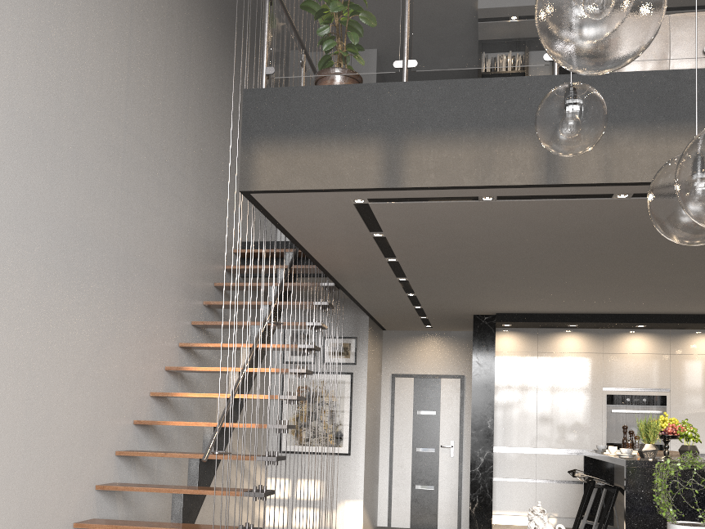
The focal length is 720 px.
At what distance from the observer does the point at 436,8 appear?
170 inches

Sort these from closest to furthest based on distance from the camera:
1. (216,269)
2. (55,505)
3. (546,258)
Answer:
1. (55,505)
2. (546,258)
3. (216,269)

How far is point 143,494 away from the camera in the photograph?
5.35 meters

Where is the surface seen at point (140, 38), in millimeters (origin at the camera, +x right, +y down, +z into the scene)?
(-1572, -1649, 5690)

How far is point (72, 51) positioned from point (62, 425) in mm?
2329

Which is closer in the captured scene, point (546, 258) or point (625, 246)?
point (625, 246)

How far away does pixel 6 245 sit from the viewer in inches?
158

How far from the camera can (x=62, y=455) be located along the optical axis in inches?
172

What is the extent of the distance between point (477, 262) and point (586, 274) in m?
1.01

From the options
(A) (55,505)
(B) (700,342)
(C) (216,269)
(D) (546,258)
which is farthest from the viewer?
(B) (700,342)

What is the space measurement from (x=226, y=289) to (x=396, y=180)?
3.43 metres

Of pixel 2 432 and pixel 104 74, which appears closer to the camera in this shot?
pixel 2 432

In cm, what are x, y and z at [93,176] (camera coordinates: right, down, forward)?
(-171, -57, 493)

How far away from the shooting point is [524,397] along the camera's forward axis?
8.18 m

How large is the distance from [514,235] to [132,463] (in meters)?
3.22

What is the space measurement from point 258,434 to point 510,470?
2.96 meters

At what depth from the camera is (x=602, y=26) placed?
1.32 m

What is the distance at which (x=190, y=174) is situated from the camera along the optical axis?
649cm

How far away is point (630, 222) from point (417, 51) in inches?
65.2

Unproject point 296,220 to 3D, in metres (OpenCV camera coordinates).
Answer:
(-0.36, -0.28, 4.72)

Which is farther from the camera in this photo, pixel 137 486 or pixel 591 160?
pixel 137 486

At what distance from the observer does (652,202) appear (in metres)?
1.84

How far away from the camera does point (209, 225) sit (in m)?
6.89
